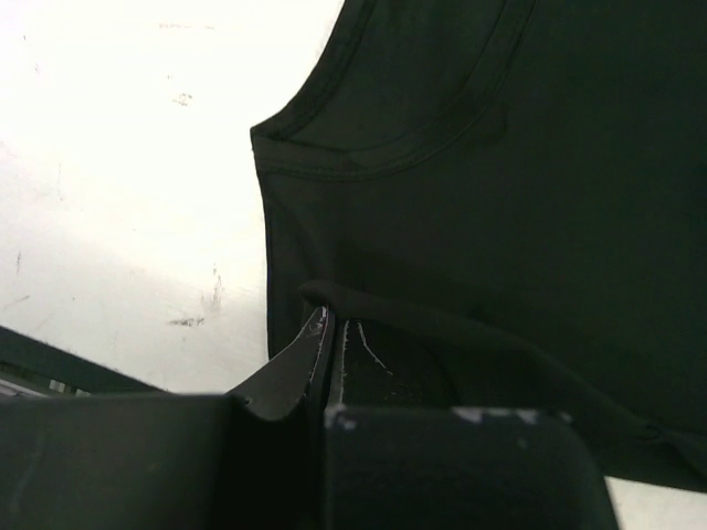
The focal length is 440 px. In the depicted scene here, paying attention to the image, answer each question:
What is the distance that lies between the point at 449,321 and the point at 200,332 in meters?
0.119

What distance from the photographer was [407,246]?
199 mm

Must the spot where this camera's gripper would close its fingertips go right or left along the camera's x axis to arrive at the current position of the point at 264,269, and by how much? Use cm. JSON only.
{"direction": "left", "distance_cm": 3.6}

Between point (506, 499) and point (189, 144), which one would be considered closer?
point (506, 499)

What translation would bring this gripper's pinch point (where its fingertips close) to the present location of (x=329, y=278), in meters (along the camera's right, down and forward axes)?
(-0.005, -0.013, 0.053)

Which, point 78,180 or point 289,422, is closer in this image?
point 289,422

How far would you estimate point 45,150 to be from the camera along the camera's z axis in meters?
0.210

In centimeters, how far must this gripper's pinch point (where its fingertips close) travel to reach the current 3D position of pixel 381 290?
5.7

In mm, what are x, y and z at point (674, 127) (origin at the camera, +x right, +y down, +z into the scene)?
(139, -61, 184)

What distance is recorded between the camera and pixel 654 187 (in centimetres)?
18.7

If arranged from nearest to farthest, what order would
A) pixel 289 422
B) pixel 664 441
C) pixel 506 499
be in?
pixel 506 499 < pixel 289 422 < pixel 664 441

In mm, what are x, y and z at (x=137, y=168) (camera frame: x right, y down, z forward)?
(-103, -49, 207)

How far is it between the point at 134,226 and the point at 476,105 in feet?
0.557

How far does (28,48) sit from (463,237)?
226mm

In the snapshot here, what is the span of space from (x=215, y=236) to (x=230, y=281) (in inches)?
0.87

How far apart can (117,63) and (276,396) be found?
0.201 m

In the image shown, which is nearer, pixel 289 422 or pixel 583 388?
pixel 289 422

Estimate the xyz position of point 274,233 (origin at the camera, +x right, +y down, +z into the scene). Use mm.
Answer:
(-36, -17, 202)

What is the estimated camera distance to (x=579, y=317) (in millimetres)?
195

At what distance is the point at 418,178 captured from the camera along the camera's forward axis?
0.195m

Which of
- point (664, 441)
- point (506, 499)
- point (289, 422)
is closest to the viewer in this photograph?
point (506, 499)

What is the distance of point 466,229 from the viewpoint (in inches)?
7.71

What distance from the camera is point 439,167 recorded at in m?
0.194

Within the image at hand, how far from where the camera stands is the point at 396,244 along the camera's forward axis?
19.9 cm

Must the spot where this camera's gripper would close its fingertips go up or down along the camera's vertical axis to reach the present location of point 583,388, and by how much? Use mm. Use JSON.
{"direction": "down", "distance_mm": 36}

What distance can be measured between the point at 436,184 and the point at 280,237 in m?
0.076

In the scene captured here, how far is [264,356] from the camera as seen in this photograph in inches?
8.22
